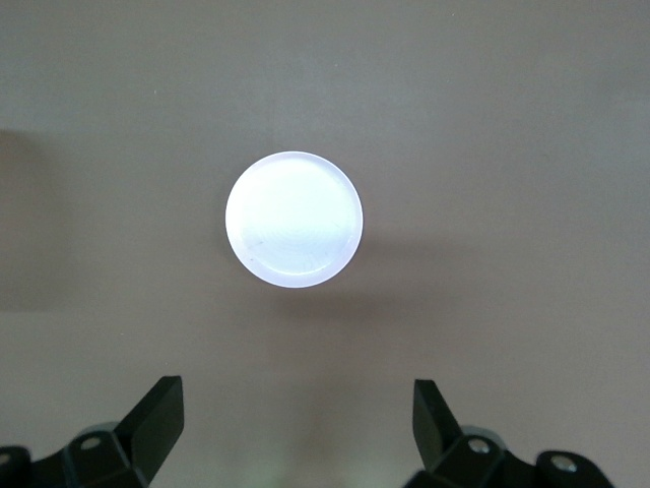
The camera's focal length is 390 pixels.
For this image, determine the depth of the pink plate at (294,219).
54.3 cm
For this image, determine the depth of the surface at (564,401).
59.5 cm
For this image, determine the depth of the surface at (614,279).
55.9 cm
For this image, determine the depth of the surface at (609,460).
61.3 cm
